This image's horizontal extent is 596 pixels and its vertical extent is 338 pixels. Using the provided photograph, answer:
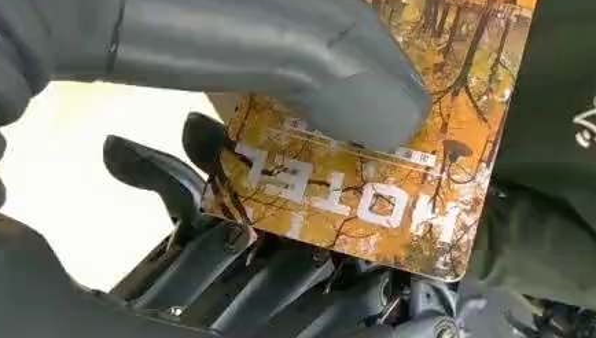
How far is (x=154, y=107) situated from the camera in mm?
455

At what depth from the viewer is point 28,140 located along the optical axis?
411 millimetres

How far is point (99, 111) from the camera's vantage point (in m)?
0.430

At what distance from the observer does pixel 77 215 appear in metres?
0.467

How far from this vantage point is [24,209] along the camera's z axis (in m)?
0.437
